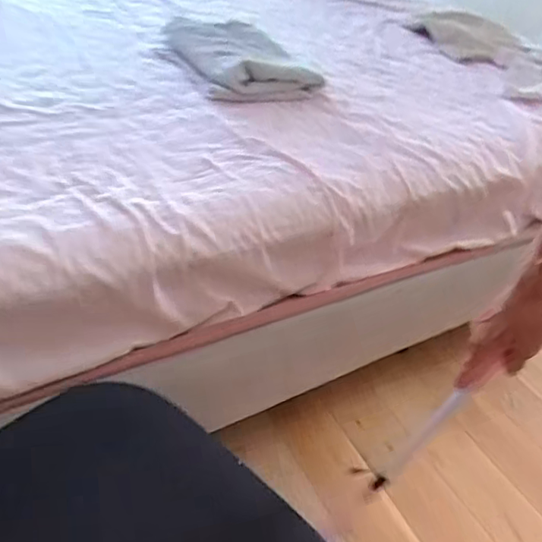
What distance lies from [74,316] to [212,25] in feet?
2.76

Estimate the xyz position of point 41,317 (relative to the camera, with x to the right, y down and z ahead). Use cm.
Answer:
(-26.6, 5.4, 64.5)

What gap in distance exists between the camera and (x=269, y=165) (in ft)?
2.99

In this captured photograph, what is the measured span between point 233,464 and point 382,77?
103.0cm

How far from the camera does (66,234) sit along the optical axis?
683mm

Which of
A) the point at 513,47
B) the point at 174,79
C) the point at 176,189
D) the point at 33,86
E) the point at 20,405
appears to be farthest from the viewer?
the point at 513,47

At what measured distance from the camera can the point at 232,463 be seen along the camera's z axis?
57.8 centimetres

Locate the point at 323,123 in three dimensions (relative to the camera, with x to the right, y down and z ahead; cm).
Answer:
(10.3, -28.8, 108.6)

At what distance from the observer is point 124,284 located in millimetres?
688

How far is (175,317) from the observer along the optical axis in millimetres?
762

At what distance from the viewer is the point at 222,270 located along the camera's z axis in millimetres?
773

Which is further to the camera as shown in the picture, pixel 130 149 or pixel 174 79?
pixel 174 79

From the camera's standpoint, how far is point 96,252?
26.80 inches

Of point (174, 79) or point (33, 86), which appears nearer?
point (33, 86)

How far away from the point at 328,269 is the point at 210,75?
0.49 meters

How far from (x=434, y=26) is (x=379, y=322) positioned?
996 mm

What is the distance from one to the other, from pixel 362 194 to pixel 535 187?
0.39 m

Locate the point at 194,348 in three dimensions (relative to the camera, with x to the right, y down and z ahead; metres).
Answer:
(-0.107, 0.108, 0.784)

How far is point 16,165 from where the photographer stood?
78.4 centimetres

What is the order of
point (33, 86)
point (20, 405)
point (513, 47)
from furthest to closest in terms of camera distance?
point (513, 47) > point (33, 86) > point (20, 405)

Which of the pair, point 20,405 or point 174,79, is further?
point 174,79

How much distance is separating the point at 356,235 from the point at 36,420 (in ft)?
1.74

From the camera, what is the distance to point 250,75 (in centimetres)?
111.2
